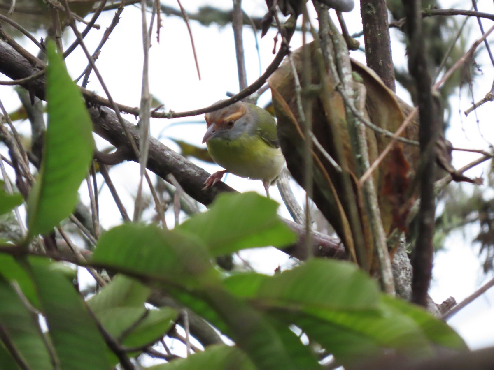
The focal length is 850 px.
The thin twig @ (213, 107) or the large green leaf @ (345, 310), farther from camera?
the thin twig
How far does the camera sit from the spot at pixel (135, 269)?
about 44 cm
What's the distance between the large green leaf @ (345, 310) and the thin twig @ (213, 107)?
about 20 cm
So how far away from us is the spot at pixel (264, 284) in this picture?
about 44 cm
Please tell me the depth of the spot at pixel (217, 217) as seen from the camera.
about 45 cm
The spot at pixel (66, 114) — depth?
about 45 cm
